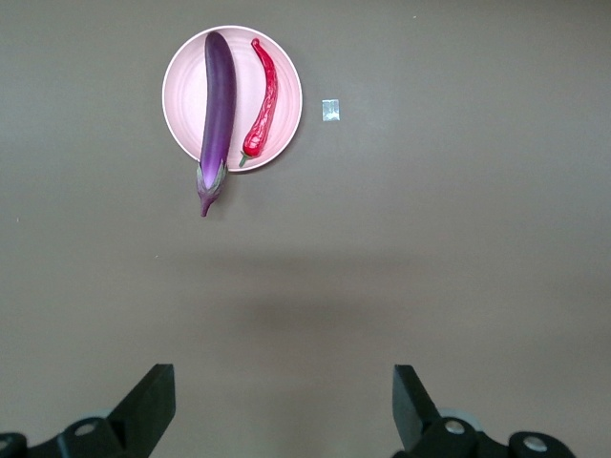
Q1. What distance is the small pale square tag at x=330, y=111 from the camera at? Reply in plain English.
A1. It's roughly 54.4 cm from the lens.

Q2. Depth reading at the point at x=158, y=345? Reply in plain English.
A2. Looks like 60.2 cm.

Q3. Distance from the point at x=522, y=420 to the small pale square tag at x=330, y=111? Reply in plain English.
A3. That's roughly 58.9 cm.

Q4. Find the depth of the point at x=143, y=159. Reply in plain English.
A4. Roughly 55.8 cm from the viewpoint.

